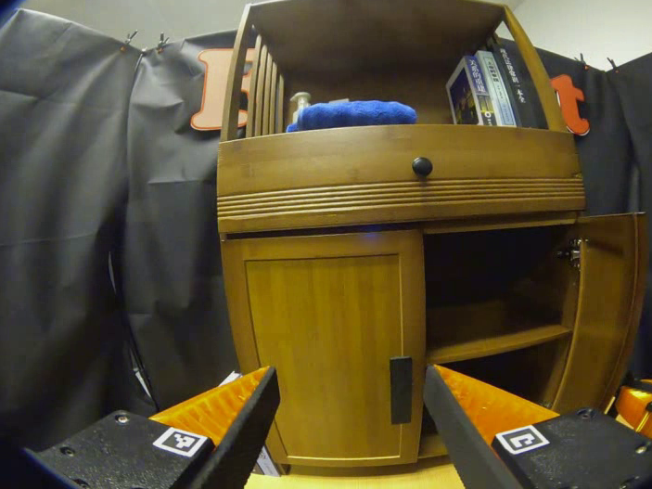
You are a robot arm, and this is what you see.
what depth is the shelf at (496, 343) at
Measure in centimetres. 37.9 cm
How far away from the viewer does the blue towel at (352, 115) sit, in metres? 0.376 m
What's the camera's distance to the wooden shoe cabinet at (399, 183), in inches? 13.7 in
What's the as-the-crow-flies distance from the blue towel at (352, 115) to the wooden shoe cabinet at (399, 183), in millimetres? 133 mm
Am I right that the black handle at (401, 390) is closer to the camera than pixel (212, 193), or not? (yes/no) yes
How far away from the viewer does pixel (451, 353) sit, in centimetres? 37.9 cm
